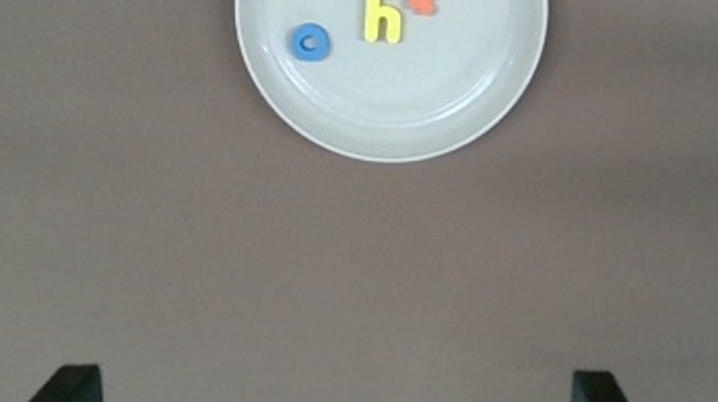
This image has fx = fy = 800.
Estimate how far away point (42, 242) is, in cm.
59.4
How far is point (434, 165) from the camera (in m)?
0.564
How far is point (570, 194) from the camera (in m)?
0.567
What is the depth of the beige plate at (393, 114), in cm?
50.9
